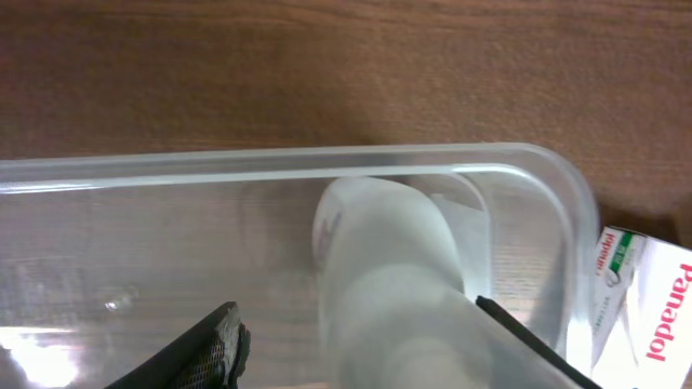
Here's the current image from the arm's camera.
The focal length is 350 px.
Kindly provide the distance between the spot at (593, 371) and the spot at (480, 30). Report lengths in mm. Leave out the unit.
171
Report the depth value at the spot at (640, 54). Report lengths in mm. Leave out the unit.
175
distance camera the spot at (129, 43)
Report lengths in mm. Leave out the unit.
160
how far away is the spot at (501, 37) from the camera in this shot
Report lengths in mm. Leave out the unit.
170
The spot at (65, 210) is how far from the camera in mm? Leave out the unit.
167
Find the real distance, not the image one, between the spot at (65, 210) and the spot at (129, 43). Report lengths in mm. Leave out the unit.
85
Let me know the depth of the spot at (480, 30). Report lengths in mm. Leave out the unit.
169
